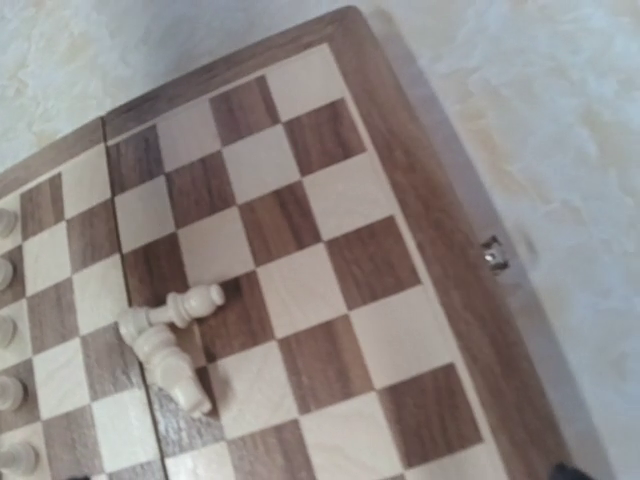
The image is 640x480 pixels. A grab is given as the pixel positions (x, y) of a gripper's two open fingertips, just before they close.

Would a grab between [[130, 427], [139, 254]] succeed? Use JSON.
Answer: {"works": false, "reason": "slips"}

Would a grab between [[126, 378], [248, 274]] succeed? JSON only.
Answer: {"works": true}

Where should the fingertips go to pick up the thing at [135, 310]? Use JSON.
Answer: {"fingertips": [[184, 447], [185, 265]]}

